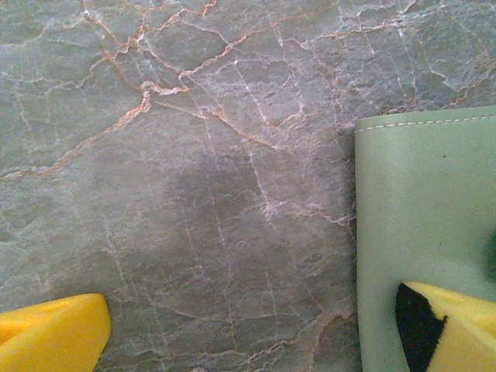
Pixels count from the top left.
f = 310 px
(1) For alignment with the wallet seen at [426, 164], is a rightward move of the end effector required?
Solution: Yep
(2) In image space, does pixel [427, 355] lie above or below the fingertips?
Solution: Below
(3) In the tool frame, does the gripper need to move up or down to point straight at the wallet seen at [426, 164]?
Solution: up
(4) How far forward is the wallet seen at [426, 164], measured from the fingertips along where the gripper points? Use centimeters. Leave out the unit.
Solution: 1.6
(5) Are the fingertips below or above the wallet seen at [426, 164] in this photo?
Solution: Below
